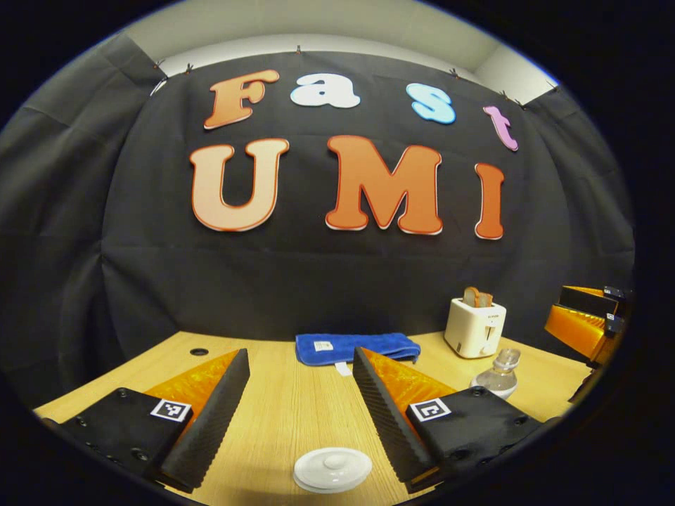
Operator: In this image, which is closer: the spot at pixel <441, 347> or the counter at <285, 400>? Tell me briefly.
Robot: It looks like the counter at <285, 400> is nearer.
Operator: How much distance lies between the counter at <285, 400> and the spot at pixel <190, 306>, point to point? Tell me briefly.
Robot: My estimate is 433 millimetres.
Operator: Okay, the spot at pixel <342, 388> versus the spot at pixel <190, 306>: which one's closer to the camera? Tell me briefly.
Robot: The nearer one is the spot at pixel <342, 388>.
